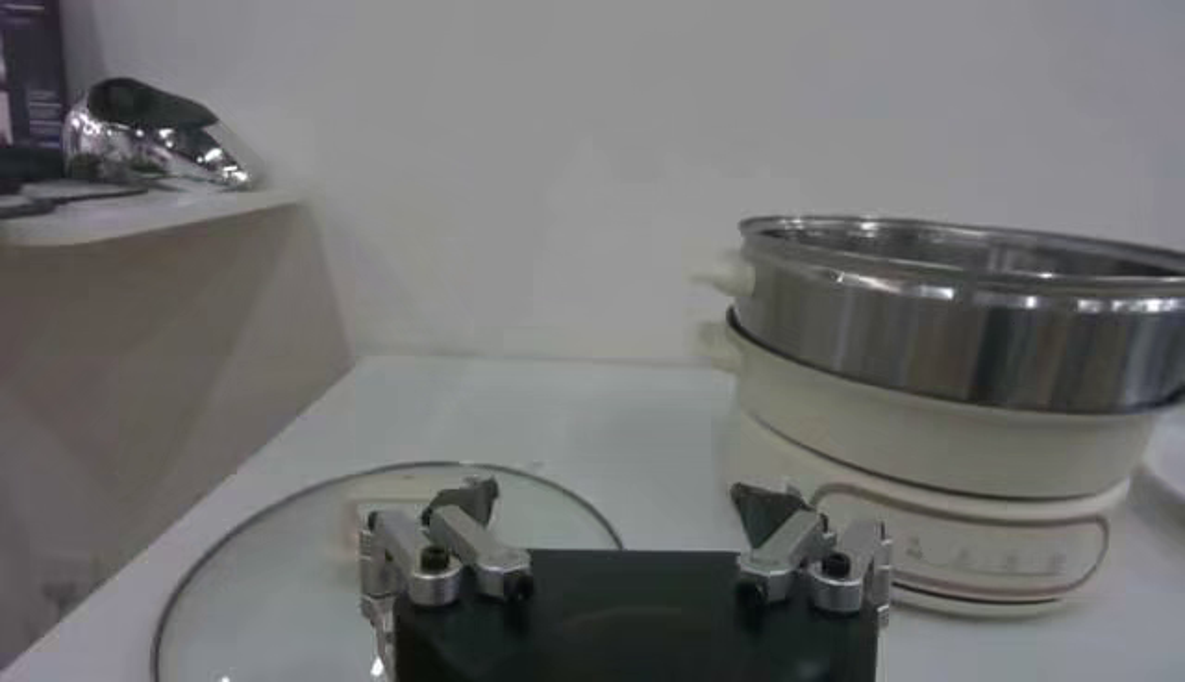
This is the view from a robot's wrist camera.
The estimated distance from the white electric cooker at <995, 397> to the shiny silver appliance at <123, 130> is 83.8cm.
